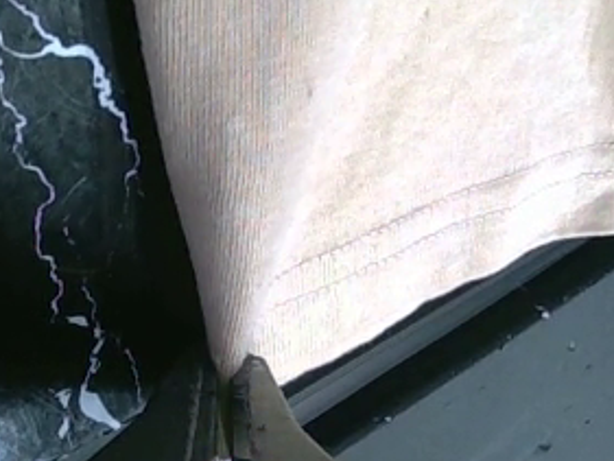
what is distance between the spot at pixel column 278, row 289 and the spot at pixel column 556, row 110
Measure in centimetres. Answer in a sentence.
I'd say 7.6 centimeters.
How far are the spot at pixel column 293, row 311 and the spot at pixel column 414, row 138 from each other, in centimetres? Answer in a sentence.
The distance is about 3.9 centimeters.
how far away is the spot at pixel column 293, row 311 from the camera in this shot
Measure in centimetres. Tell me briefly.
Estimated at 15.6 centimeters.
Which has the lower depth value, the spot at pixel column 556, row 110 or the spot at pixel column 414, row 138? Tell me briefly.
The spot at pixel column 414, row 138.
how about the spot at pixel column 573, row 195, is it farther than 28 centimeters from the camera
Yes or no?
No.
